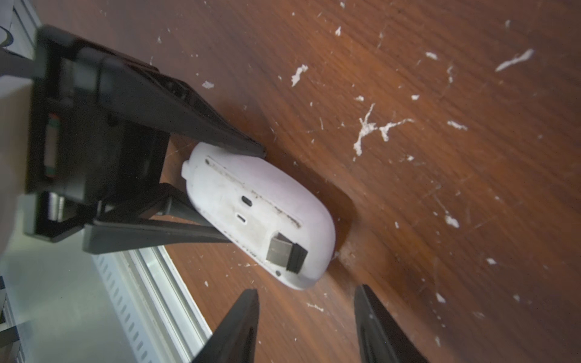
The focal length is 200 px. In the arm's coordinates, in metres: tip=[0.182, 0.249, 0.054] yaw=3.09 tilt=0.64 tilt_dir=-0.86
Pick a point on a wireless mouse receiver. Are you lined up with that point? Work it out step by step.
Wireless mouse receiver: pixel (285, 251)
Where the gripper would land if lowered straight down: (314, 281)
Offset right in the image ≈ -0.012 m
Offset up in the image ≈ 0.016 m
Image right, in the arm's axes = (cos(yaw), sin(yaw)) = (cos(3.09), sin(3.09)) = (-0.999, 0.052)
Image up, in the arm's axes = (-sin(yaw), cos(yaw)) = (-0.052, -0.999)
Move = offset right × image right + offset up × image up = -0.012 × (-0.999, 0.052) + 0.016 × (-0.052, -0.999) = (0.011, -0.017) m
Goal = tip + move = (0.182, 0.249) + (0.011, -0.017) = (0.193, 0.232) m
Length of the move = √(0.011² + (-0.017)²) = 0.02025 m
Lined up (within 0.02 m)? 0.02025 ≥ 0.02, so no
